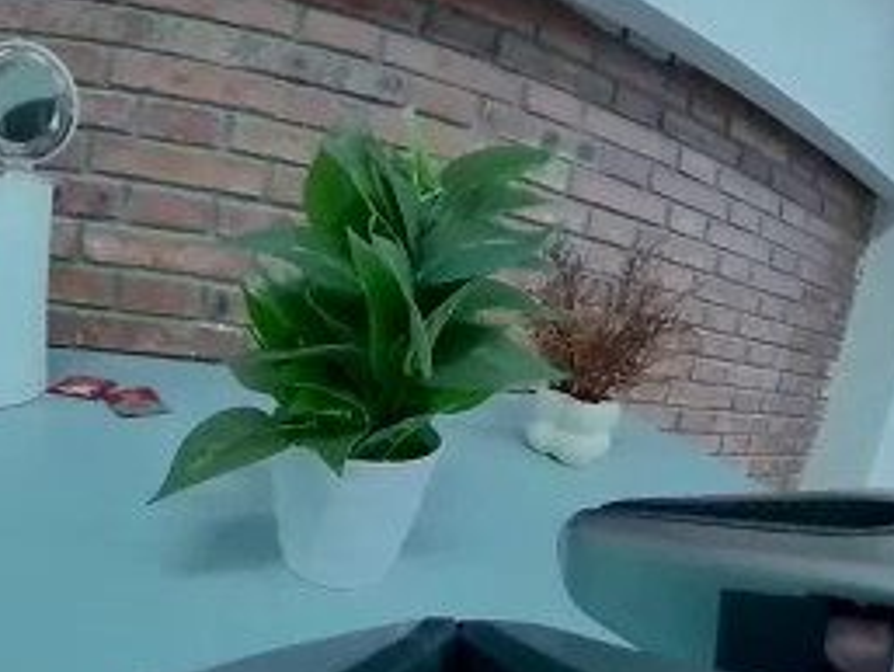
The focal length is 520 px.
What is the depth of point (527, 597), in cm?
33.2
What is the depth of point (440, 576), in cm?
33.9
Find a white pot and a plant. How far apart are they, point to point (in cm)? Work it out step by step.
White pot: at (342, 530), depth ≈ 28.6 cm
Plant: at (380, 308), depth ≈ 22.9 cm
Difference across the image ≈ 12.2 cm
Depth difference = 28.6 - 22.9 = 5.7 cm
Total distance = √(difference across the image² + depth difference²) = √(12.2² + 5.7²) = 13.5 cm
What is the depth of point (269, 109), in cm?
64.4
